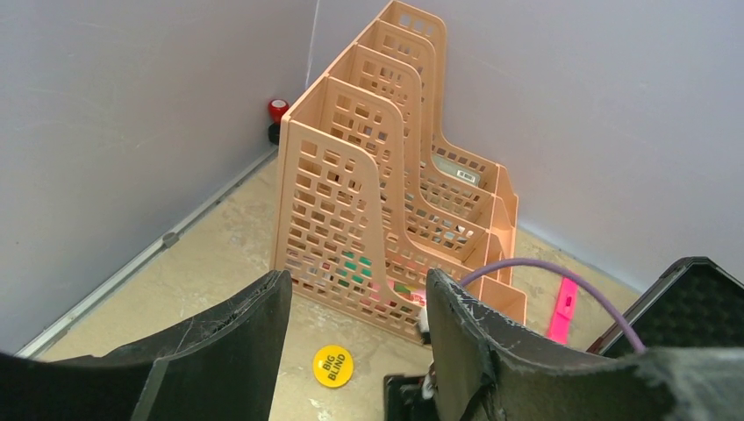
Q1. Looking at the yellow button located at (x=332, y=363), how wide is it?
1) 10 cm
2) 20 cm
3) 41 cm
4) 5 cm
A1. 4

